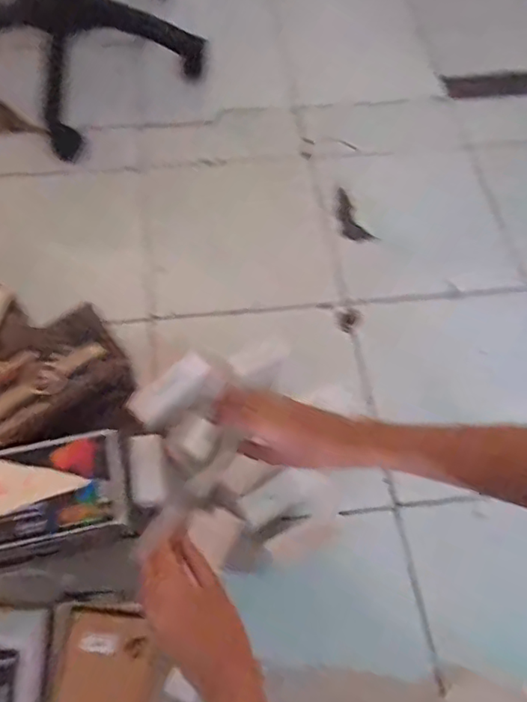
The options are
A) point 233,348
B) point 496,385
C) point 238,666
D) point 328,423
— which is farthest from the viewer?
point 496,385

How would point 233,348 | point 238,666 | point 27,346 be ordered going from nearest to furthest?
point 238,666 → point 27,346 → point 233,348

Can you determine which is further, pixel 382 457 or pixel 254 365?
pixel 254 365

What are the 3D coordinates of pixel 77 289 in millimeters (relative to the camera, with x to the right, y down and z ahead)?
(-303, -102, 871)

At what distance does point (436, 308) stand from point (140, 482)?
515 millimetres

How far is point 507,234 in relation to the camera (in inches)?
44.77

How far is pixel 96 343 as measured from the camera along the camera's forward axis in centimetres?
59.4

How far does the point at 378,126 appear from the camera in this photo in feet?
3.336

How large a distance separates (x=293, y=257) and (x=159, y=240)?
21.5 centimetres

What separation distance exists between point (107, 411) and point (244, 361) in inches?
9.92

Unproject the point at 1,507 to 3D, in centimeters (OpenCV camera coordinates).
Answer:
(-25.3, 14.8, 52.9)

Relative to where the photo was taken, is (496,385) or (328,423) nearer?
(328,423)

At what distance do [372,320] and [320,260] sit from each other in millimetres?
128

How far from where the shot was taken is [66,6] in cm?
92.0

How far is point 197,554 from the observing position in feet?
1.585

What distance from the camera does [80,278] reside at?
87.2cm

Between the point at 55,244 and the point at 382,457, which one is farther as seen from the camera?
the point at 55,244

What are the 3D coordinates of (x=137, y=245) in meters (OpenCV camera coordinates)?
(-0.206, -0.172, 0.869)

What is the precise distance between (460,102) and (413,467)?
87.8 cm

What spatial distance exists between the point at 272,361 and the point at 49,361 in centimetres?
33.1

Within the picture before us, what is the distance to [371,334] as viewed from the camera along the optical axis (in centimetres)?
87.0

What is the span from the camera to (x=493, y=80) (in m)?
1.093

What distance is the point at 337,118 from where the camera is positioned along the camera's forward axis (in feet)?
3.234
